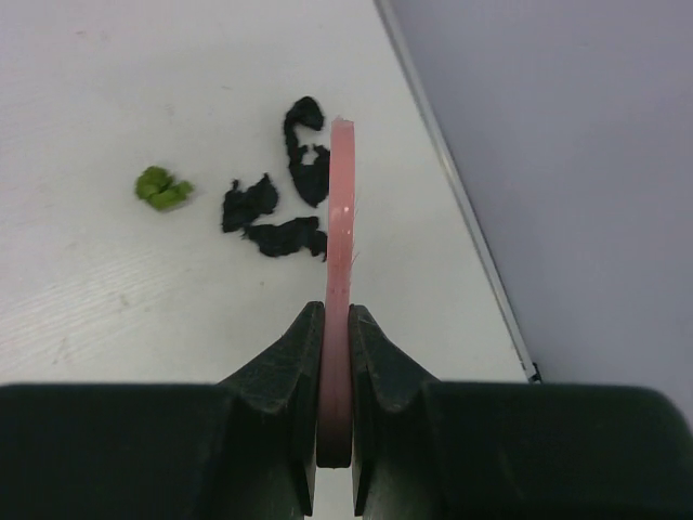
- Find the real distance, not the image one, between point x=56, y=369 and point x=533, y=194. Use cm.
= 44.1
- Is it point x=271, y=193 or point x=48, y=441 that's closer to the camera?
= point x=48, y=441
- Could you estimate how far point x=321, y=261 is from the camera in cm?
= 39.8
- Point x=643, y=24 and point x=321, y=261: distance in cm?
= 29.5
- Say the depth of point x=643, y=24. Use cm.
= 27.8
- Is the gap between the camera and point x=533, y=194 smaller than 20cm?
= no
